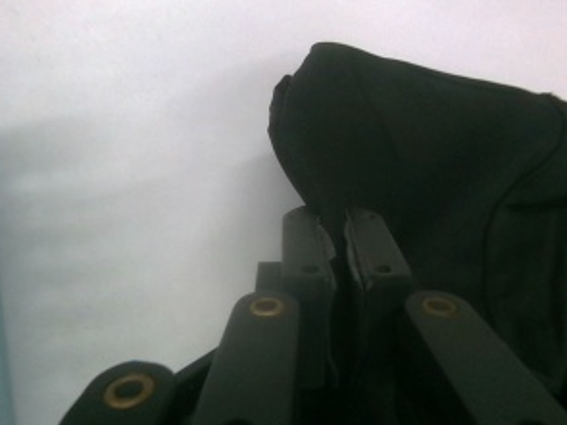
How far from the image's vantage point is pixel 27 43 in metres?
0.177

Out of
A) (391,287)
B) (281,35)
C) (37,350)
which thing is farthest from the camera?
(281,35)

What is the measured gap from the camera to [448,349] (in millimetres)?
62

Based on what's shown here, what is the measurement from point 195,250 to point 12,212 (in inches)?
2.69

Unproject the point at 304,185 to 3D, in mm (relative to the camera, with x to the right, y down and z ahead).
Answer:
(7, -8, 129)

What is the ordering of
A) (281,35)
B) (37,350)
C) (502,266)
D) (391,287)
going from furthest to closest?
(281,35) > (502,266) > (37,350) > (391,287)

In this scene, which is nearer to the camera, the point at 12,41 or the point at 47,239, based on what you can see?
the point at 47,239

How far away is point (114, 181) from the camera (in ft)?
0.539

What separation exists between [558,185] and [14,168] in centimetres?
22.7

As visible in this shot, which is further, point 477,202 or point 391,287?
point 477,202

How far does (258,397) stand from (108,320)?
0.112 meters

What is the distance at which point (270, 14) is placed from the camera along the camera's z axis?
20.2 centimetres

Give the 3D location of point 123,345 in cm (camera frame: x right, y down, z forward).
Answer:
(-5.6, 4.7, 14.6)

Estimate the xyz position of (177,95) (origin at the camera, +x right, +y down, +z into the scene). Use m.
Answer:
(-0.045, -0.050, 0.180)

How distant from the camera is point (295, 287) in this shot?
8.0 centimetres

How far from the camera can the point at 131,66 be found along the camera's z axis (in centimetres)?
18.1

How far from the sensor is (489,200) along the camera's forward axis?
0.177 metres

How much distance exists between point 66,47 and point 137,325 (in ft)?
0.403

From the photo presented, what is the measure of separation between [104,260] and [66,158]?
0.146 ft

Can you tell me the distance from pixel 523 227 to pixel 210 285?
5.25 inches

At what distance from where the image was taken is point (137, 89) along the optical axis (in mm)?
178

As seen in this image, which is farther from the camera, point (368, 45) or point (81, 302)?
point (368, 45)

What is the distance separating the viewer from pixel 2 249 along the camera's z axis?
0.491 ft
